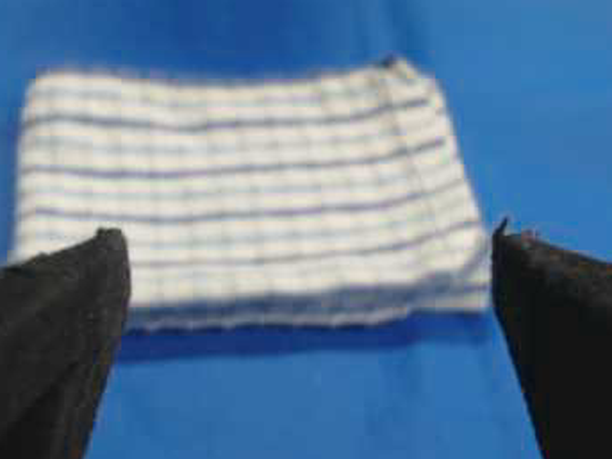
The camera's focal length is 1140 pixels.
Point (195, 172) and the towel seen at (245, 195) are 0.025 m apart.
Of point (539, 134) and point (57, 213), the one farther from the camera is point (539, 134).
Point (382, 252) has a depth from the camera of 0.439 m.
